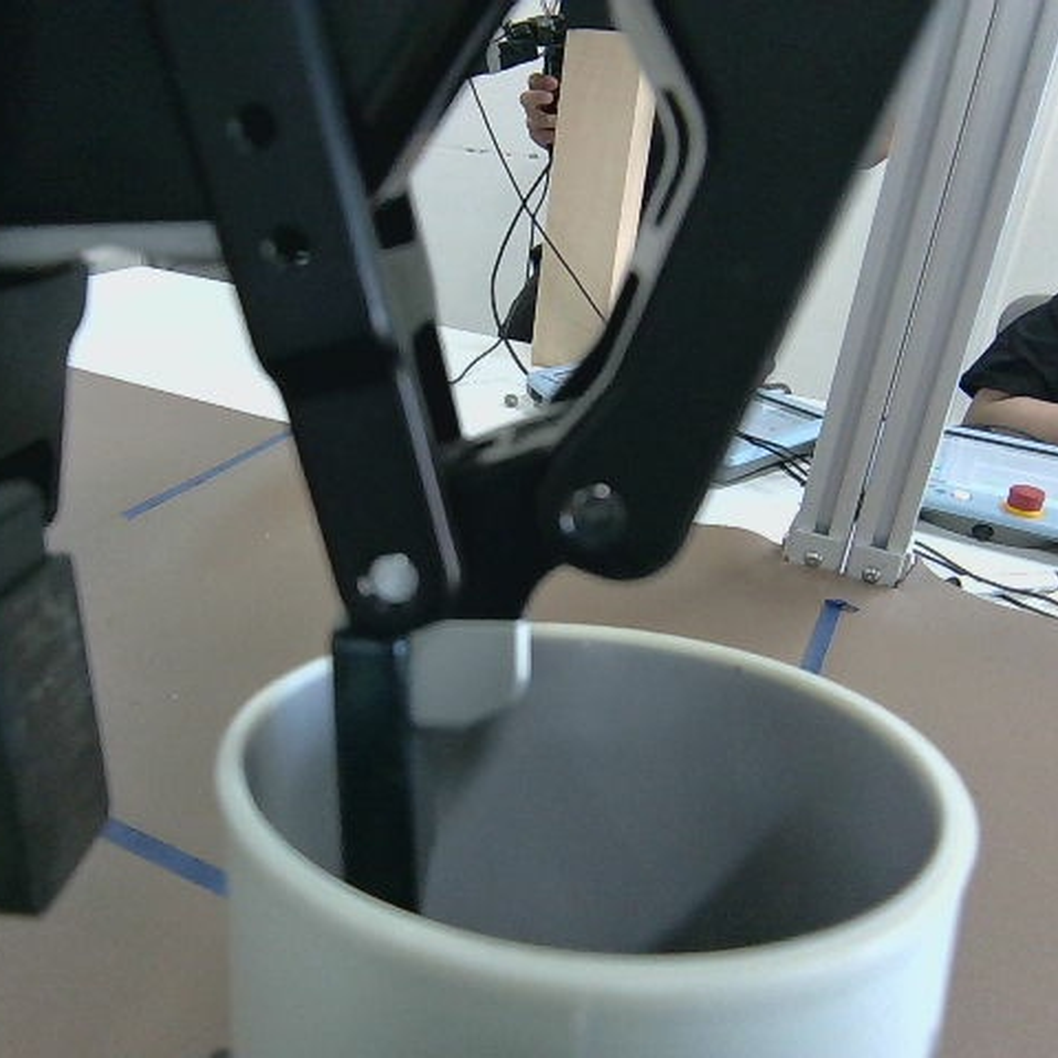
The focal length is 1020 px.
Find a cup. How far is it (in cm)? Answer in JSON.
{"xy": [695, 854], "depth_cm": 15.2}
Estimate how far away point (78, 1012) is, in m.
0.316
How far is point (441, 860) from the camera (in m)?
0.152
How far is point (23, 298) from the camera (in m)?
0.111
